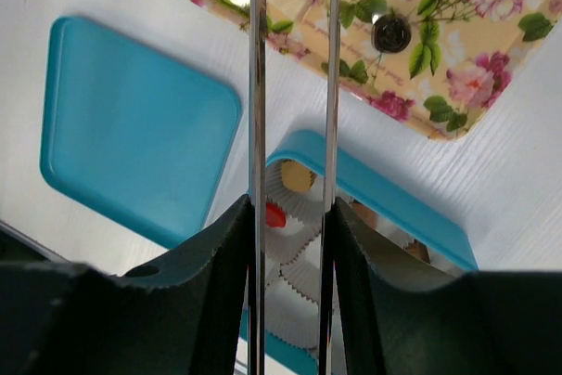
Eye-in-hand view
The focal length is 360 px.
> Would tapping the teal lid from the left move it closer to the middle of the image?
yes
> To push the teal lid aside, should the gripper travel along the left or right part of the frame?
left
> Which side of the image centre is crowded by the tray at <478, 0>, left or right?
right
